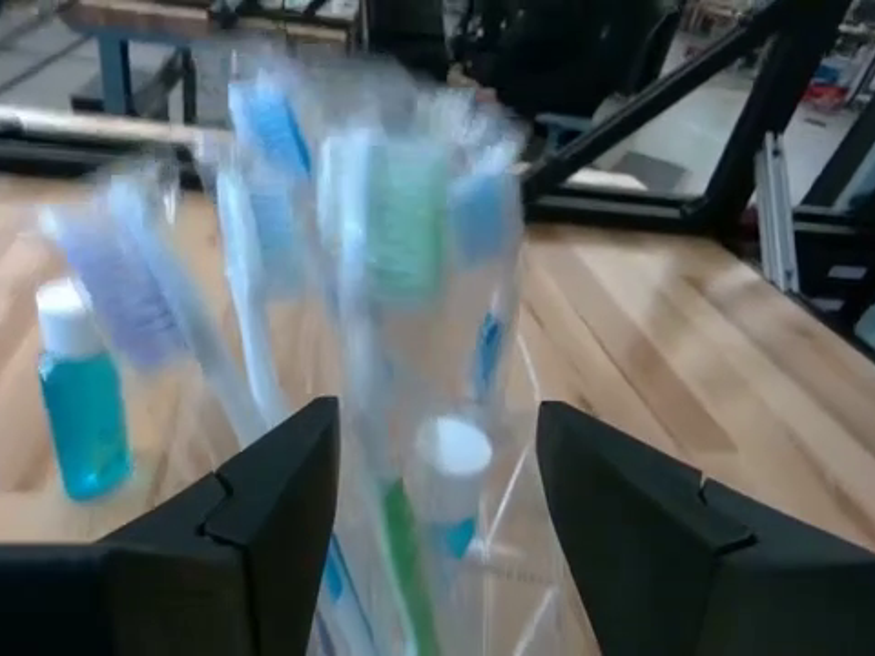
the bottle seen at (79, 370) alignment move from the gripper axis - Left by 4.9 inches, down by 1.2 inches.
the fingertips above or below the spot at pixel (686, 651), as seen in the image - Above.
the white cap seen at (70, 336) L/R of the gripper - Left.
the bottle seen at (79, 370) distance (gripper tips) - 6.4 inches.
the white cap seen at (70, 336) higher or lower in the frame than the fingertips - Higher.
